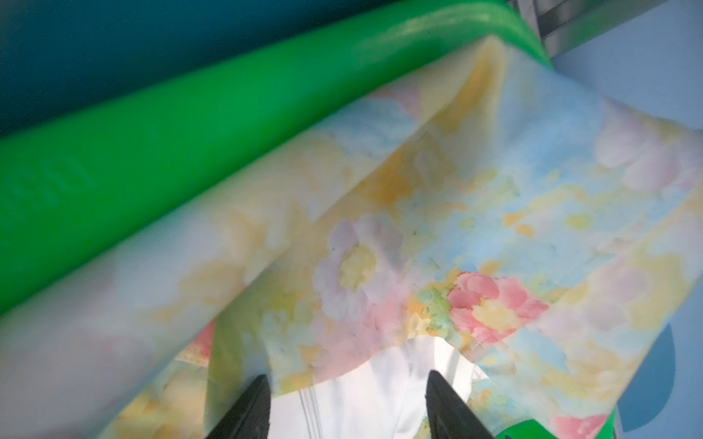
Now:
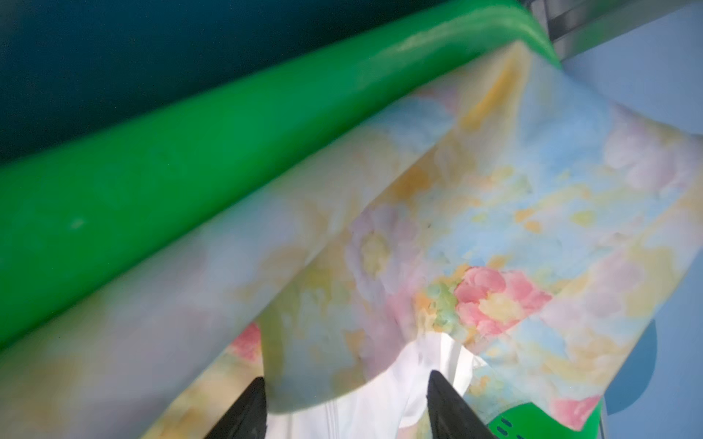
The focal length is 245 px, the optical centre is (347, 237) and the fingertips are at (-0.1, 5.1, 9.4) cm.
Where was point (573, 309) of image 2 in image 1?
[572, 320]
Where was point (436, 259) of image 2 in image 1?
[426, 266]
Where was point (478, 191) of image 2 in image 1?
[462, 196]
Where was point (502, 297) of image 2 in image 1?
[496, 304]
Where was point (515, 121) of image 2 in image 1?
[495, 120]
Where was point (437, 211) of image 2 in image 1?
[422, 218]
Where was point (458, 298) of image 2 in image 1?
[451, 304]
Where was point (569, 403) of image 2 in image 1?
[572, 421]
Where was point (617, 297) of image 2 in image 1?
[621, 308]
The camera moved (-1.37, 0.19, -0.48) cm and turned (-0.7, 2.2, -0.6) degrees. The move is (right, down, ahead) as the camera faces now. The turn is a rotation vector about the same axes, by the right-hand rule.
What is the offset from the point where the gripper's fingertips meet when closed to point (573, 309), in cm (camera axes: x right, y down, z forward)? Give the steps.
Match in image 1: (572, 320)
Lens distortion: small
Corrected for the turn = (572, 320) rotated by (0.7, -2.2, 0.6) degrees = (554, 316)
Disparity in x = 554 − 573 = -19 px
Pixels from centre = 554 − 347 = 207 px
Depth = (focal length × move right − pixels from centre × move ahead) ÷ disparity = (245 × (-1.37) − 207 × (-0.48)) ÷ (-19) = (-335.65 − (-99.36)) ÷ (-19) = -236.29 ÷ (-19) = 12.4 cm
Right of the camera ≈ 11.4 cm
Down from the camera ≈ 3.4 cm
Offset = (right, down, depth) − fingertips = (11.4, 3.4, 12.4) − (-0.1, 5.1, 9.4) = (11.5, -1.7, 3.0) cm
Would closing now pinch that exact spot? no
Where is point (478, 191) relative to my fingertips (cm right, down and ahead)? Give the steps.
Match in image 1: (462, 196)
Lens distortion: small
Corrected for the turn = (462, 196) rotated by (0.7, -2.2, 0.6) degrees = (451, 195)
Disparity in x = 451 − 478 = -27 px
Pixels from centre = 451 − 347 = 104 px
Depth = (focal length × move right − pixels from centre × move ahead) ÷ disparity = (245 × (-1.37) − 104 × (-0.48)) ÷ (-27) = (-335.65 − (-49.92)) ÷ (-27) = -285.73 ÷ (-27) = 10.6 cm
Right of the camera = (x − centre x) × depth ÷ focal length = (478 − 347) × 10.6 ÷ 245 = 5.7 cm
Down from the camera = (y − centre y) × depth ÷ focal length = (191 − 237) × 10.6 ÷ 245 = -2.0 cm
Offset = (right, down, depth) − fingertips = (5.7, -2.0, 10.6) − (-0.1, 5.1, 9.4) = (5.8, -7.1, 1.2) cm
Would closing now pinch that exact spot? no
